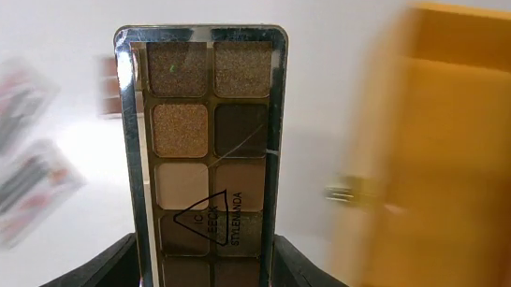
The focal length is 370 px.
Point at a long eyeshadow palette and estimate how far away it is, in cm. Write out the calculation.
Position in the image: (202, 181)
Edges: (131, 184), (276, 187)
Apparent size = sqrt((276 - 131)^2 + (187 - 184)^2) = 145 px
Actual size: about 5.0 cm
Depth = focal length * actual size / apparent size = 370 * 5.0 / 145 = 12.8 cm
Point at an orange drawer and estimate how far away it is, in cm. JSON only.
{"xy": [436, 151], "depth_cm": 29.7}
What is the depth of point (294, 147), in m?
0.379
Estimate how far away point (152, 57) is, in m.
0.109
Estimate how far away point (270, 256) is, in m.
0.140
